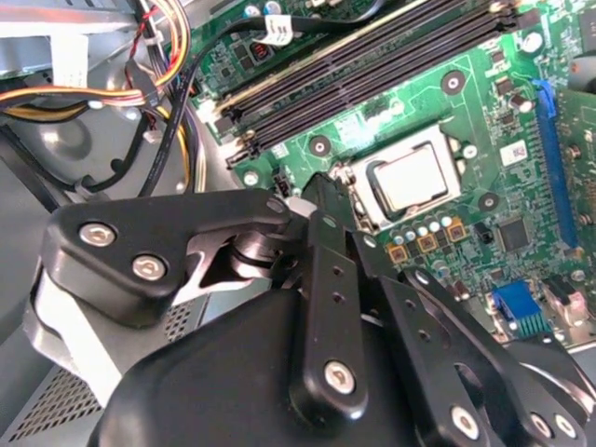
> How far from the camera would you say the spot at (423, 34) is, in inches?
6.9 in, roughly.
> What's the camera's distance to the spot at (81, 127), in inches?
Approximately 8.4 in.
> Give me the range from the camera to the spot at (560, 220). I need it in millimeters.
It's roughly 220 mm from the lens.
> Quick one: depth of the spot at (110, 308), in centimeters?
Approximately 7.0 cm.
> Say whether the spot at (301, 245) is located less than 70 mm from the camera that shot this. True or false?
False
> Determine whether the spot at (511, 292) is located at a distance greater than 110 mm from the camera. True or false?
True
